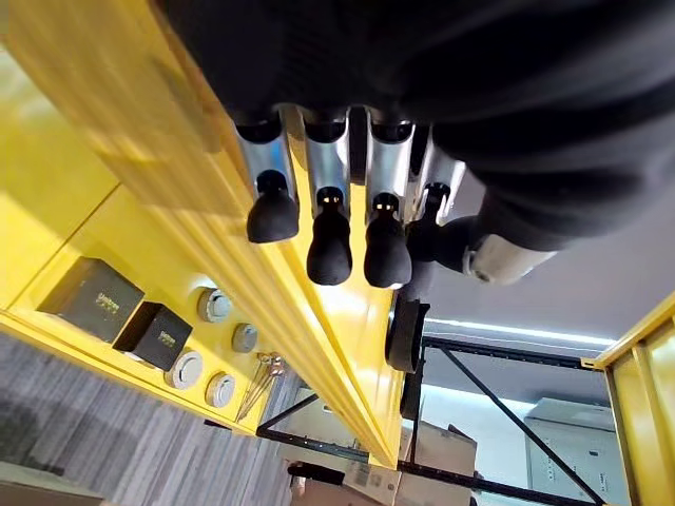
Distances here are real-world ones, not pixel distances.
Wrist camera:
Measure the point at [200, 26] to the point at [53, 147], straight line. 0.538 m
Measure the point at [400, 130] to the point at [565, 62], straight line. 0.044 m
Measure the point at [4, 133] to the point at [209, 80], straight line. 0.505 m
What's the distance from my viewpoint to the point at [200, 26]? 0.075 m
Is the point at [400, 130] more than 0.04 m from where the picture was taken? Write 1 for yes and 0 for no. 1
